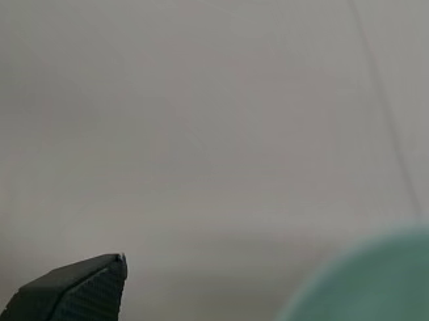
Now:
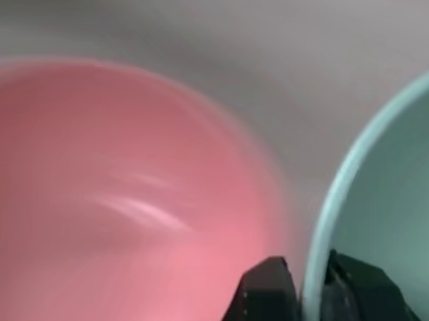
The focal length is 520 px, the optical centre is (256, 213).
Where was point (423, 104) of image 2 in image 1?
moved
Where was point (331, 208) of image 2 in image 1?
moved
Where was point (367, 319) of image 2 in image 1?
on the gripper
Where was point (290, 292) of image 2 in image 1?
on the gripper
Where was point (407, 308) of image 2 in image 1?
on the gripper
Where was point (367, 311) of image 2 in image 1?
on the gripper
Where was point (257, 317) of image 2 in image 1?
on the gripper
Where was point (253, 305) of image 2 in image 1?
on the gripper
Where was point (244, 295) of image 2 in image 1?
on the gripper
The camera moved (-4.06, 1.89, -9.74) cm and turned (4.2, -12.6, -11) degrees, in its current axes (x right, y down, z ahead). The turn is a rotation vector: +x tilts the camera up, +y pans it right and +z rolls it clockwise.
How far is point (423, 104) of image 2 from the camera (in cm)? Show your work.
Match in image 1: it moved, so can't triangulate
Depth ≈ 9.2 cm
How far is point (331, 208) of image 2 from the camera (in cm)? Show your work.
Match in image 1: it moved, so can't triangulate
Depth ≈ 8.6 cm
